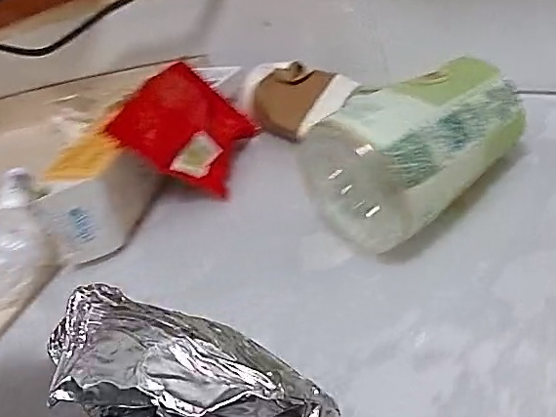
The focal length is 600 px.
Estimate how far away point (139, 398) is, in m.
0.115
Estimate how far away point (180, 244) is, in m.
0.346
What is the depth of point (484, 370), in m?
0.227
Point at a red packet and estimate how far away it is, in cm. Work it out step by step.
Position in the image: (180, 125)
Opposite edges: (137, 91), (229, 167)
Apparent size = √((229 − 137)² + (167 − 91)²) = 119 px
Real size ≈ 7.9 cm
Depth = focal length × real size / apparent size = 600 × 7.9 / 119 = 39.8 cm
